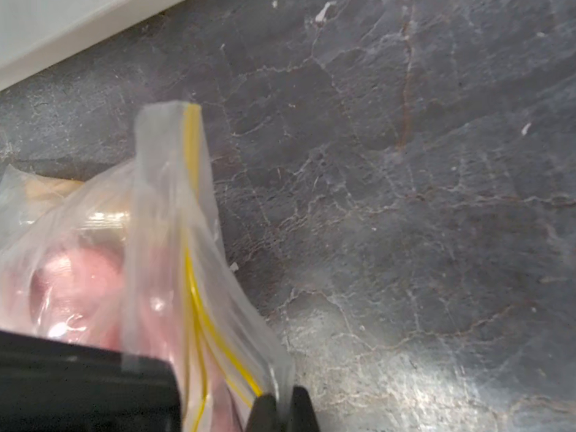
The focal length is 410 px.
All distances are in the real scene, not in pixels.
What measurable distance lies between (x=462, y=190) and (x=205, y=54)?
4.27 inches

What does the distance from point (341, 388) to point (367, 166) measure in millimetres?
74

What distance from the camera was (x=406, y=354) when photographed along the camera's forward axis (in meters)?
0.140

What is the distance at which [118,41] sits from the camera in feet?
0.602

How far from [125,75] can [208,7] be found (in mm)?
51

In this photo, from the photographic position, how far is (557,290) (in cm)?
11.9

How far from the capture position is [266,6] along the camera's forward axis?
0.150m

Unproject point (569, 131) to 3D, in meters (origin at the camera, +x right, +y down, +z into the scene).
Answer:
(0.077, -0.022, 0.114)

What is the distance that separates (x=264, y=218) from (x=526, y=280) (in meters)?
0.088

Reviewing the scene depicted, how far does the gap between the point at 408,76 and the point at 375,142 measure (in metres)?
0.022

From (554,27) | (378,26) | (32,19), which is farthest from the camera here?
(32,19)

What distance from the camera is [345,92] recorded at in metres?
0.140

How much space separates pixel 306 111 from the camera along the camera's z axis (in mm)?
147

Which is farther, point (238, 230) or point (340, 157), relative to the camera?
point (238, 230)

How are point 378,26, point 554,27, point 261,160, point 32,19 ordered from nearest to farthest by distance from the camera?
point 554,27, point 378,26, point 261,160, point 32,19

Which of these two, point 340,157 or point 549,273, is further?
point 340,157

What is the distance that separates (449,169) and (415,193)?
1.2cm

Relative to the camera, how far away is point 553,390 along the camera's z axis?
0.122 m

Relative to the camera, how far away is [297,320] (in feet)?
0.512

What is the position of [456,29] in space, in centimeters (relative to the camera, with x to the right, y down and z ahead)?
(5.1, -5.3, 12.4)

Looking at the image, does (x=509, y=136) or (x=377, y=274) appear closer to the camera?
(x=509, y=136)

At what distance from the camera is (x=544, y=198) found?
0.118 m

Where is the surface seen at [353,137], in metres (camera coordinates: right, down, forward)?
(0.022, -0.025, 0.141)
